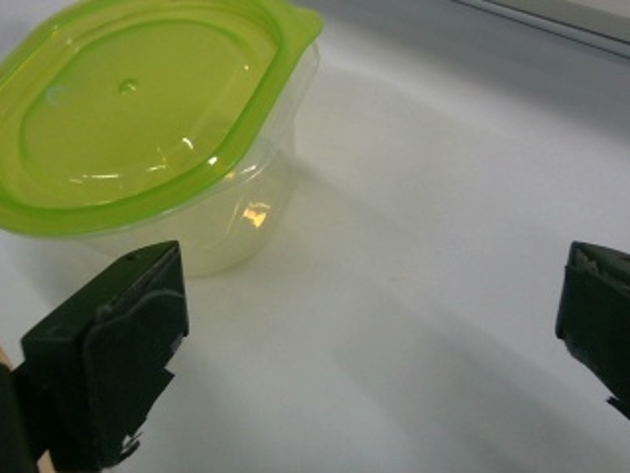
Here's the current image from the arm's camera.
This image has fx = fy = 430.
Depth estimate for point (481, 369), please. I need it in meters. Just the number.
0.127
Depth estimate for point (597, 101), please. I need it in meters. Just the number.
0.165
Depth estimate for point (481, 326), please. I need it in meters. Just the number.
0.133
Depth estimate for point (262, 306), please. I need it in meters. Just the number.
0.153
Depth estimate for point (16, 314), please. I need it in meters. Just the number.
0.174
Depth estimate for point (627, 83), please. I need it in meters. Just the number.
0.166
